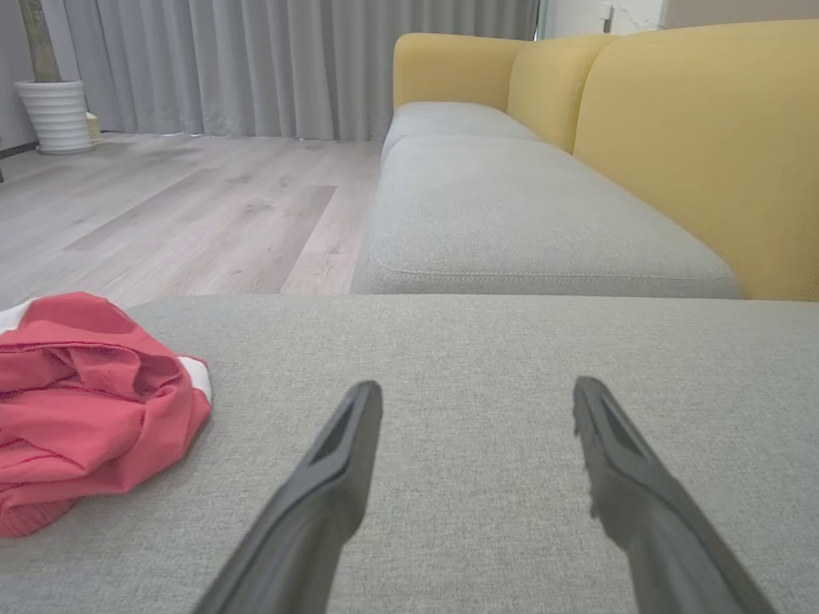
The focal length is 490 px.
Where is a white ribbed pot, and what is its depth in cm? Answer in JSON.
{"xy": [50, 98], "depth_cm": 253.3}
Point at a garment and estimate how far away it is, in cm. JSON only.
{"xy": [59, 412], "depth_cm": 22.7}
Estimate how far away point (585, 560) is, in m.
0.228
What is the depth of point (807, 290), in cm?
67.1
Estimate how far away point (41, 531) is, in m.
0.227
